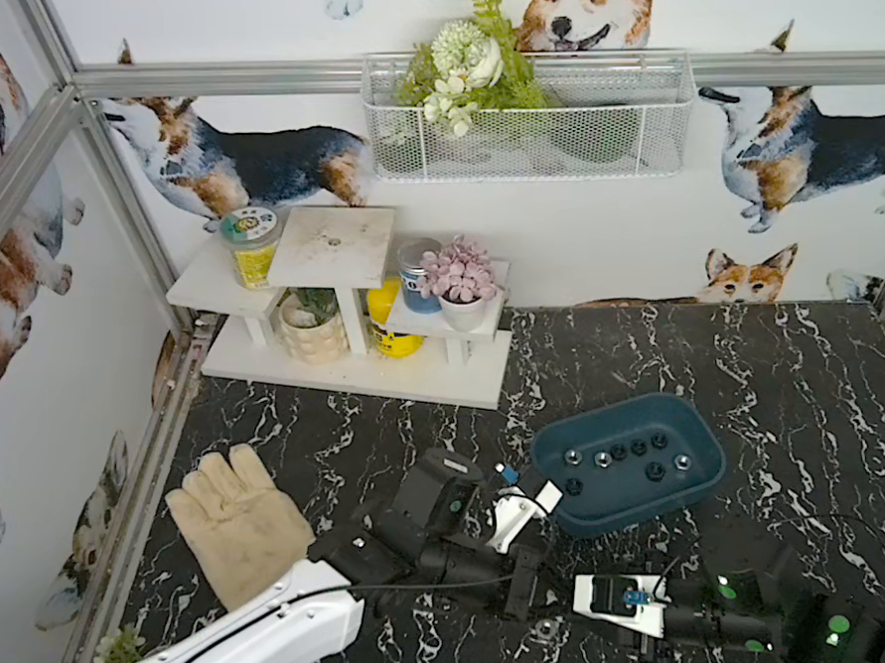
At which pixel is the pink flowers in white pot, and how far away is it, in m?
(460, 275), 0.915 m
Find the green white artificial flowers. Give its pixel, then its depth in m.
(475, 62), 0.787 m
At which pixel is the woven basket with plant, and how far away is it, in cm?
(314, 331), 110.5 cm
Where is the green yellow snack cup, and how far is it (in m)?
(252, 232), 0.995 m
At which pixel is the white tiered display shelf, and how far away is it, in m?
(333, 318), 1.108 m
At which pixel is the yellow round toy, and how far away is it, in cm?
(381, 300), 106.5 cm
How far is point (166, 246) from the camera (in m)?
1.156
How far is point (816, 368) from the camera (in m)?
1.166
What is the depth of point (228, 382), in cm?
115.0
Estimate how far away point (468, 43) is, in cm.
80.8
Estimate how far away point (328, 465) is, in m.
1.050
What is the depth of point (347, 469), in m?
1.050
